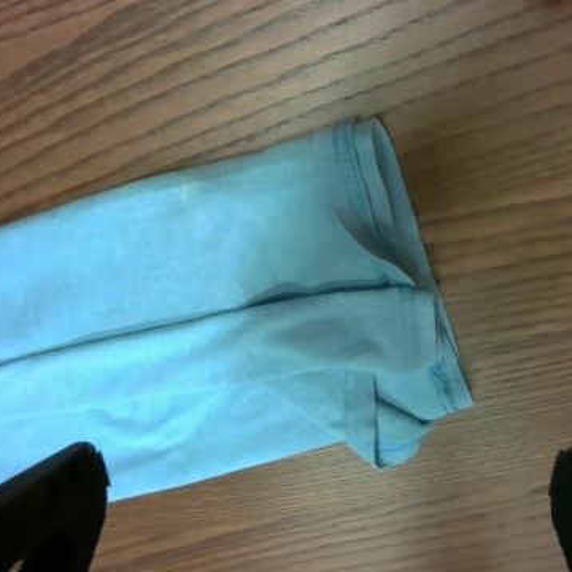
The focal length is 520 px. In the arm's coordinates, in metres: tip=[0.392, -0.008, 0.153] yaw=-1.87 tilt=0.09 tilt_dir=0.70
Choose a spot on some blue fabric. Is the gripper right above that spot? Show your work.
Blue fabric: pixel (193, 323)
Going straight down, the gripper lands at: (355, 233)
Offset right in the picture ≈ -0.082 m
Offset up in the picture ≈ -0.052 m
Picture right, in the arm's axes = (cos(yaw), sin(yaw)) = (cos(-1.87), sin(-1.87)) = (-0.295, -0.956)
Picture up, in the arm's axes = (-sin(yaw), cos(yaw)) = (0.956, -0.295)
Move = offset right × picture right + offset up × picture up = -0.082 × (-0.295, -0.956) + (-0.052) × (0.956, -0.295) = (-0.026, 0.094) m
Target = tip + move = (0.392, -0.008) + (-0.026, 0.094) = (0.366, 0.086) m
Length of the move = √((-0.026)² + 0.094²) = 0.098 m
Lined up (within 0.02 m)? 0.098 ≥ 0.02, so no
